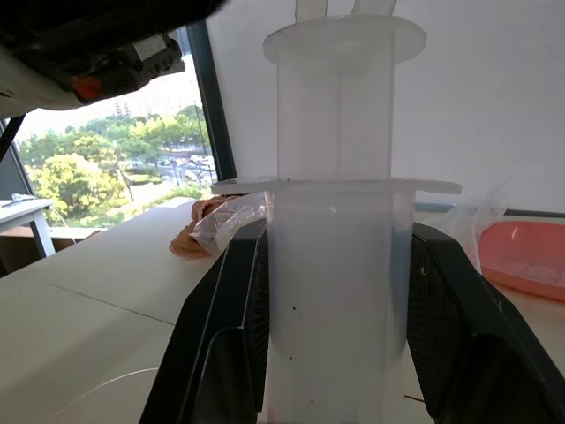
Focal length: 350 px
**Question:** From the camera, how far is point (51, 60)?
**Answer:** Approx. 3.7 inches

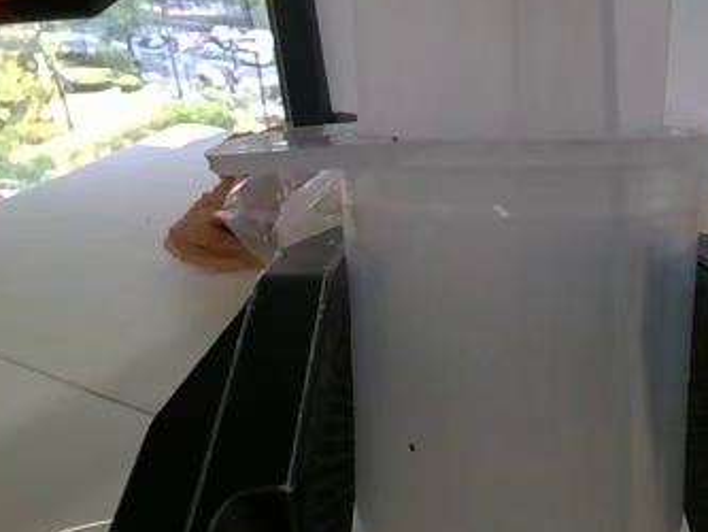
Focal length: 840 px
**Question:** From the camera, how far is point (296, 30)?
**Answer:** Approx. 35.1 inches

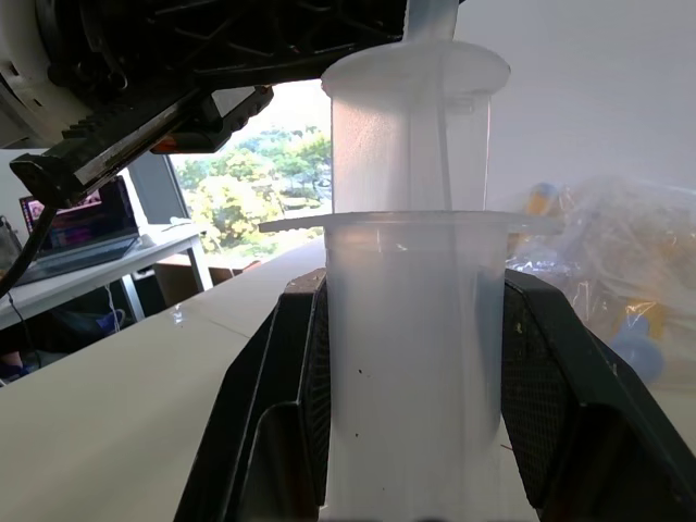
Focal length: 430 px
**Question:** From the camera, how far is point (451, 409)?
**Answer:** Approx. 3.1 inches

